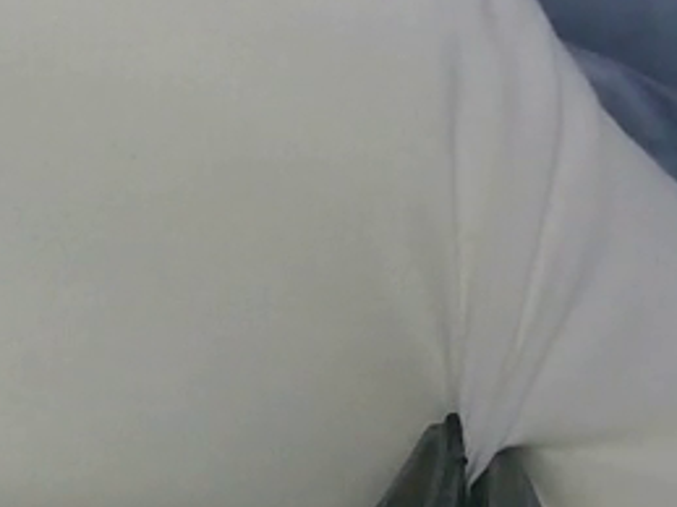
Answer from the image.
What's the camera depth reading for the white pillow at x=27, y=171?
(a) 6.6 in
(b) 3.4 in
a
What's the camera depth reading for point x=639, y=241?
(a) 17.3 in
(b) 6.3 in
(c) 12.3 in
(d) 8.8 in
b
What's the camera depth reading for point x=95, y=210?
(a) 4.1 in
(b) 2.5 in
(c) 1.6 in
(d) 6.5 in
d
What's the camera depth reading for point x=539, y=288?
(a) 2.8 in
(b) 6.0 in
b
What's the camera depth reading for point x=147, y=205?
(a) 6.5 in
(b) 3.0 in
(c) 1.4 in
a
What's the camera depth reading for point x=173, y=458?
(a) 6.3 in
(b) 30.2 in
(c) 13.8 in
(d) 2.9 in
a
